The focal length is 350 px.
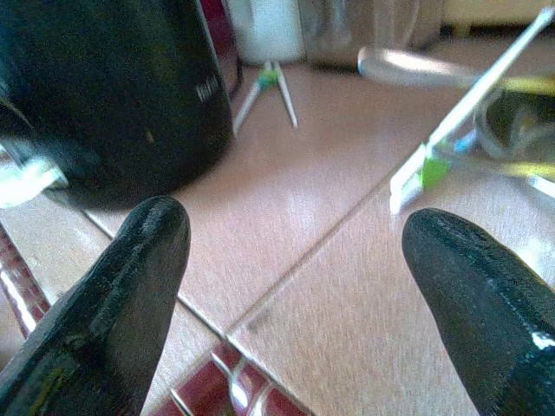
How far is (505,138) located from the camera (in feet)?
0.593

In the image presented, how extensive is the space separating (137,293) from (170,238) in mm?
20

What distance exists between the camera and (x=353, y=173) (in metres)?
0.220

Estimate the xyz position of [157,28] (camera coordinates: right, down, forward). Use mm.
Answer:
(-70, -104, 201)

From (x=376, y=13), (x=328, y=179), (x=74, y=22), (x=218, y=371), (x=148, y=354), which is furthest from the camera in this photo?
(x=376, y=13)

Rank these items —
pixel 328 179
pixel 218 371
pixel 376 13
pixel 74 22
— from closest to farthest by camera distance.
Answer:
1. pixel 218 371
2. pixel 74 22
3. pixel 328 179
4. pixel 376 13

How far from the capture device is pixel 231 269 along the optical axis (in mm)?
179

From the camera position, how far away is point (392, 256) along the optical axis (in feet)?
0.540

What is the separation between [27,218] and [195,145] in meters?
0.136

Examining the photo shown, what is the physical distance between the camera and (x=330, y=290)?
0.517 ft

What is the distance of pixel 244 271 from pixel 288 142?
0.124 meters

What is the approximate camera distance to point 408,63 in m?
0.204

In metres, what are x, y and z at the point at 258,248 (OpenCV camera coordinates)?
(-0.010, 0.021, 0.187)

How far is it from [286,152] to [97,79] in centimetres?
12.7

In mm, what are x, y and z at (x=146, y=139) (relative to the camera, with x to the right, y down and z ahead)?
(-81, -42, 216)

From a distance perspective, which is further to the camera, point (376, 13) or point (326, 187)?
point (376, 13)

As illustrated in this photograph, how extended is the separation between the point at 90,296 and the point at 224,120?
0.214 meters

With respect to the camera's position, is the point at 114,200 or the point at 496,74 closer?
the point at 496,74

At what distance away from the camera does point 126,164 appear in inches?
8.50

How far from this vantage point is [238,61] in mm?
432

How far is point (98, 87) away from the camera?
191 millimetres

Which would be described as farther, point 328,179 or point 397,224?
point 328,179

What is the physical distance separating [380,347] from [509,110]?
5.89 inches
